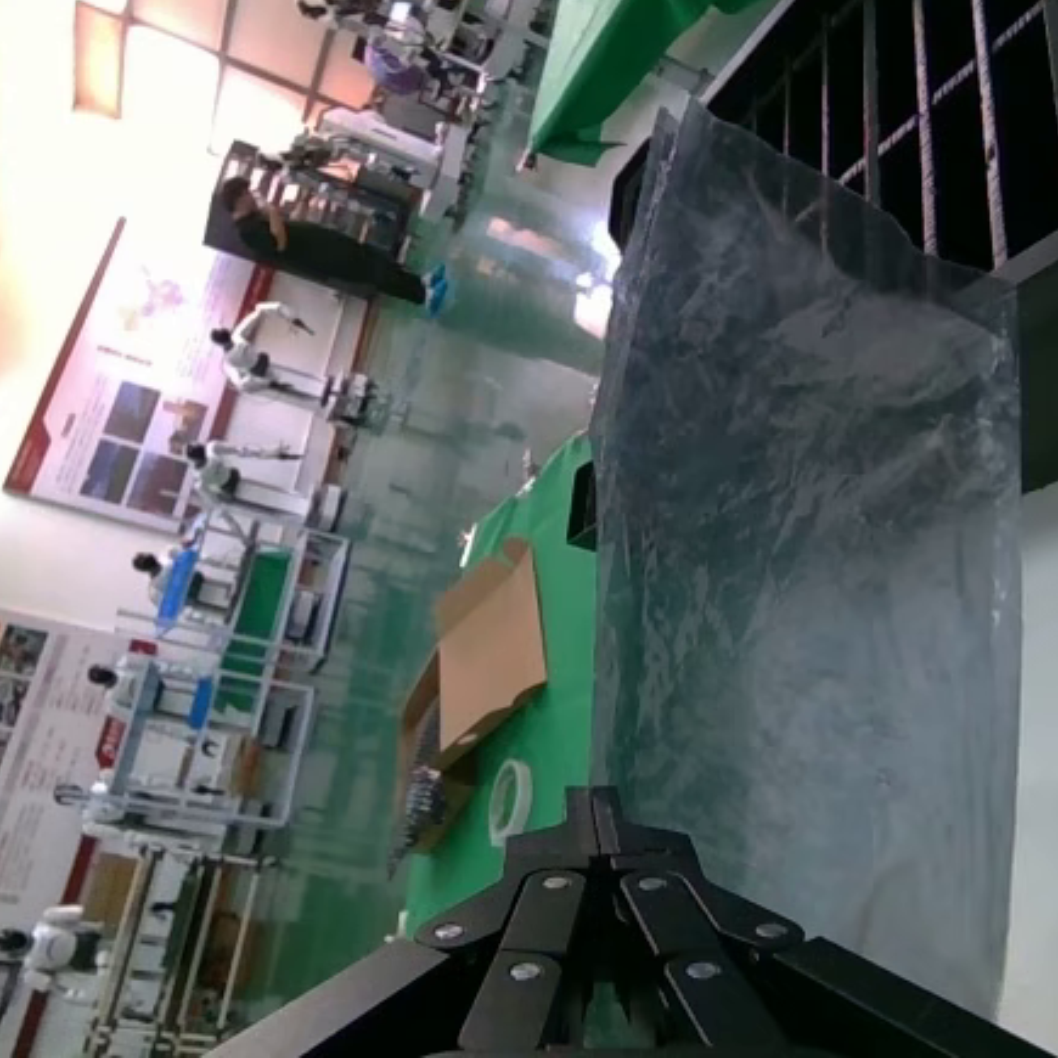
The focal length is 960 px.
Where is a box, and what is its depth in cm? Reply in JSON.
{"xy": [482, 670], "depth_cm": 121.5}
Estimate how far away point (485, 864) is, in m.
1.110
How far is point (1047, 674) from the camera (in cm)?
47.1
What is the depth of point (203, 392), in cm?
828.7
